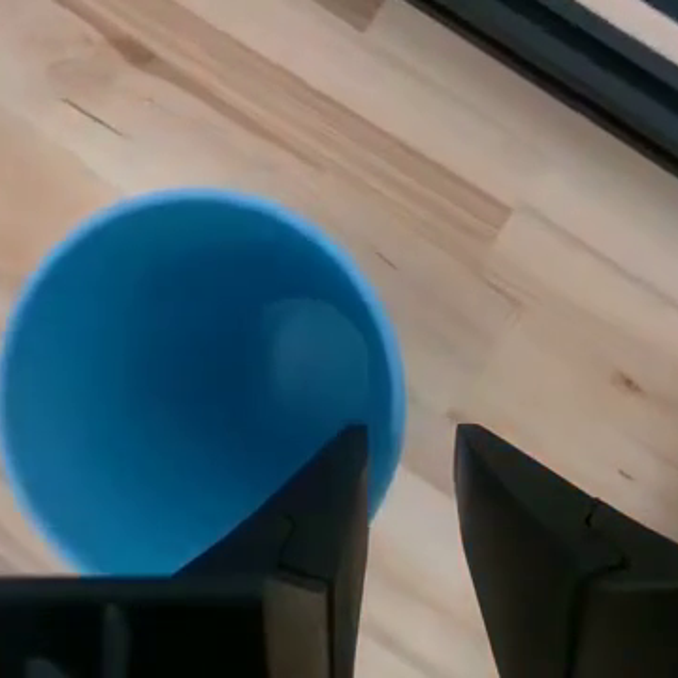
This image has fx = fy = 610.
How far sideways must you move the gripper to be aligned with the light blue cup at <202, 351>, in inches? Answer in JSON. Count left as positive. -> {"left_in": 2.4}
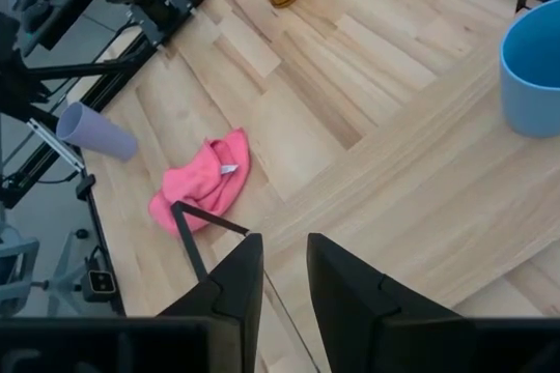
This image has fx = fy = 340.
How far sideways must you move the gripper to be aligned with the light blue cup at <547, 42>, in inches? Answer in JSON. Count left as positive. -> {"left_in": -8.9}
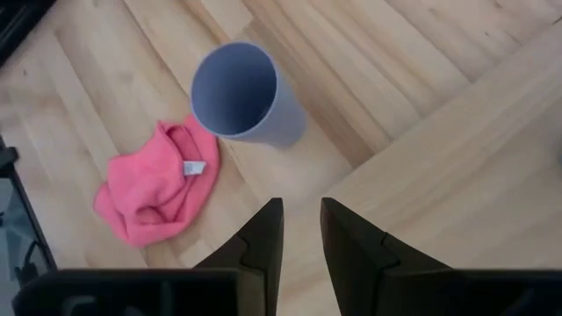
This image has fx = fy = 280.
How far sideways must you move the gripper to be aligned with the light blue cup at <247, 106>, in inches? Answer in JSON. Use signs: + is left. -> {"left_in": 1.8}
